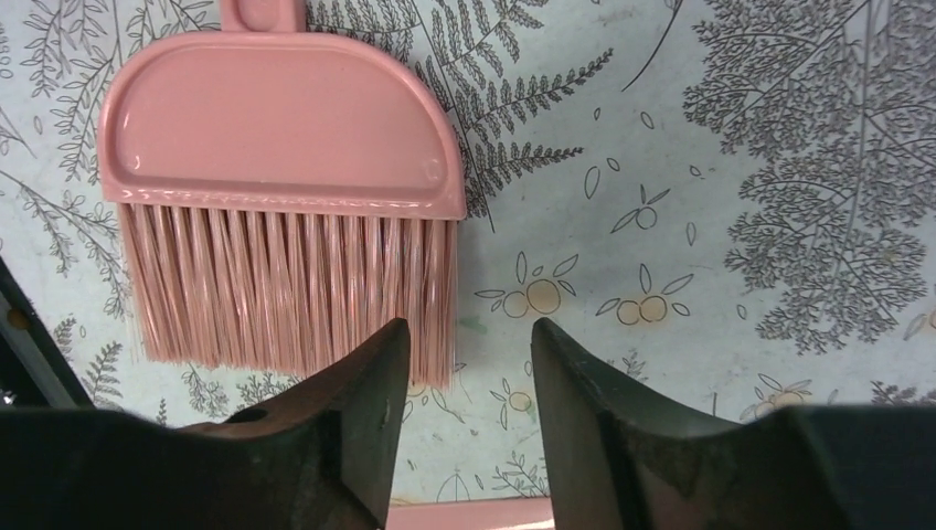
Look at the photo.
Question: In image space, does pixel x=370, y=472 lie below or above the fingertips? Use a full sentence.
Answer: In the frame, pixel x=370, y=472 is below the fingertips.

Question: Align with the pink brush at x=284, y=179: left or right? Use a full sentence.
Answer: From the hand's current position, the pink brush at x=284, y=179 is to the left.

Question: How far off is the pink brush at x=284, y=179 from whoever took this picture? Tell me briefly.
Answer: The scene depth at the pink brush at x=284, y=179 is 0.156m.

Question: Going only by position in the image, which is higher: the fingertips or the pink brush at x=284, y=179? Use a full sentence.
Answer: In the image, the pink brush at x=284, y=179 appears higher than the fingertips.

